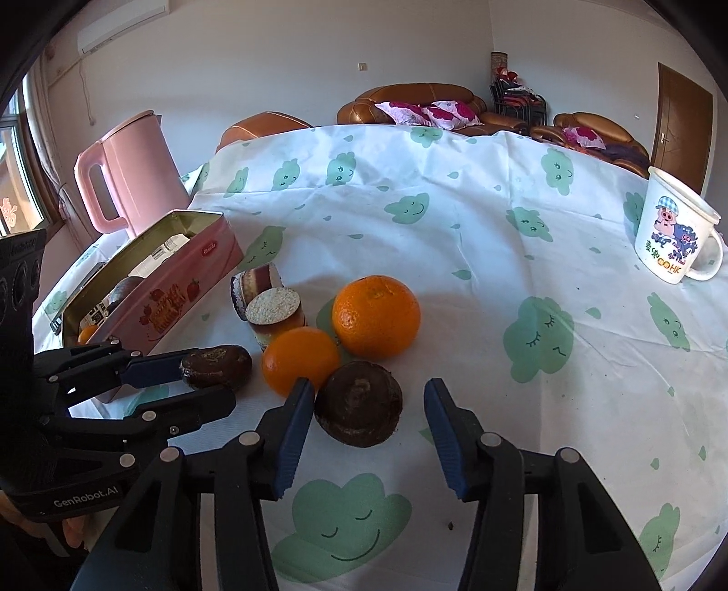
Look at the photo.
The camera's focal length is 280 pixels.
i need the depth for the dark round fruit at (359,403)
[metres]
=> Around 0.111m.
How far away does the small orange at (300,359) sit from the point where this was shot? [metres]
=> About 0.125m from the camera.
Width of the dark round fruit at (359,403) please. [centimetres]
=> That'd be about 3.7cm.
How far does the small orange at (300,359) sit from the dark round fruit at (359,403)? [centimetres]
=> Looks like 3.5cm.
